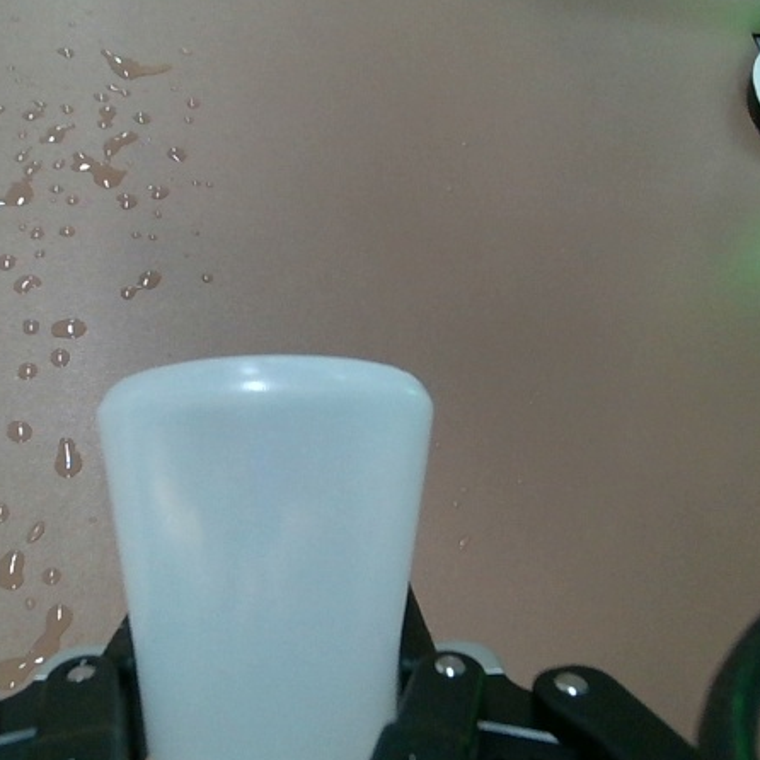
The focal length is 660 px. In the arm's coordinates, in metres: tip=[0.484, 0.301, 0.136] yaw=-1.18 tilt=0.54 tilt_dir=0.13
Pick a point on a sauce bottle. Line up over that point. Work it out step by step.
Sauce bottle: pixel (264, 532)
Where the gripper would land: (279, 605)
Offset right in the image ≈ -0.008 m
Offset up in the image ≈ 0.009 m
Image right, in the arm's axes = (cos(yaw), sin(yaw)) = (cos(-1.18), sin(-1.18)) = (0.381, -0.925)
Image up, in the arm's axes = (-sin(yaw), cos(yaw)) = (0.925, 0.381)
Move = offset right × image right + offset up × image up = -0.008 × (0.381, -0.925) + 0.009 × (0.925, 0.381) = (0.005, 0.011) m
Target = tip + move = (0.484, 0.301) + (0.005, 0.011) = (0.489, 0.312) m
Distance to move = √(0.005² + 0.011²) = 0.012 m
Lined up to begin with (within 0.02 m)? 0.012 < 0.02, so yes
